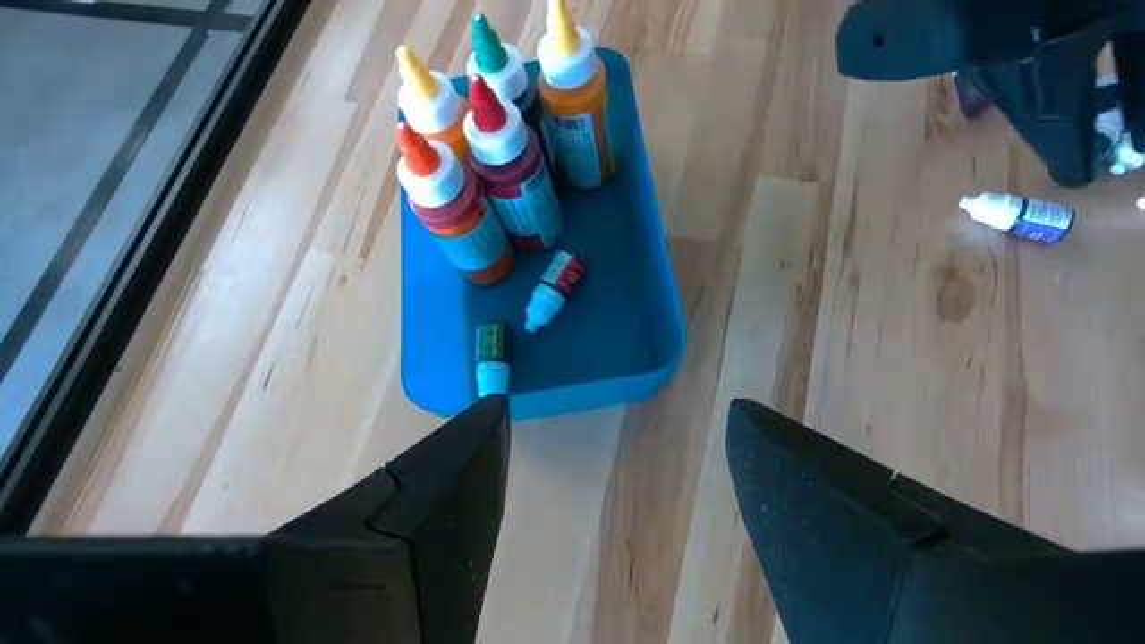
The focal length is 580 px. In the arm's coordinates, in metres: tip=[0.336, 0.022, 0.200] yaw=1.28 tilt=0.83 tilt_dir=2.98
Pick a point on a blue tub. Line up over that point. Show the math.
Blue tub: pixel (630, 231)
Going straight down, the gripper lands at: (655, 546)
Gap right in the image ≈ -0.004 m
Gap up in the image ≈ 0.169 m
Image right, in the arm's axes = (cos(yaw), sin(yaw)) = (cos(1.28), sin(1.28)) = (0.287, 0.958)
Image up, in the arm's axes = (-sin(yaw), cos(yaw)) = (-0.958, 0.287)
Move = gap right × image right + gap up × image up = -0.004 × (0.287, 0.958) + 0.169 × (-0.958, 0.287) = (-0.163, 0.045) m
New position = tip + move = (0.336, 0.022) + (-0.163, 0.045) = (0.173, 0.067) m
Length of the move = √((-0.163)² + 0.045²) = 0.169 m
Lined up before the move (within 0.02 m)? 0.169 ≥ 0.02, so no
